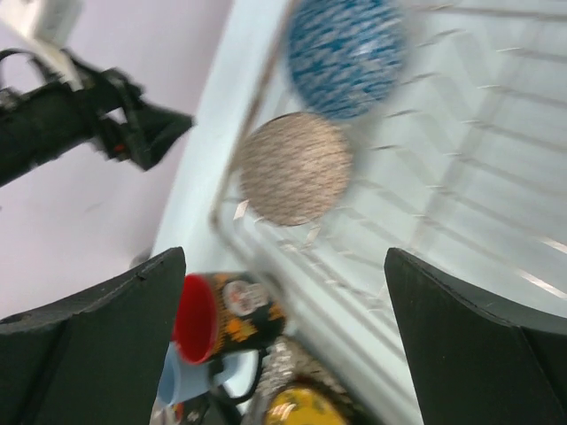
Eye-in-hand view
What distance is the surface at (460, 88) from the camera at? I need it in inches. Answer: The surface at (460, 88) sits about 13 inches away.
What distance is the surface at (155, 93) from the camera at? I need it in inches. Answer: The surface at (155, 93) sits about 27 inches away.
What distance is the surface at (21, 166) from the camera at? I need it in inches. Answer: The surface at (21, 166) sits about 11 inches away.
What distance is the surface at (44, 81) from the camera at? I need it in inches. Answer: The surface at (44, 81) sits about 12 inches away.
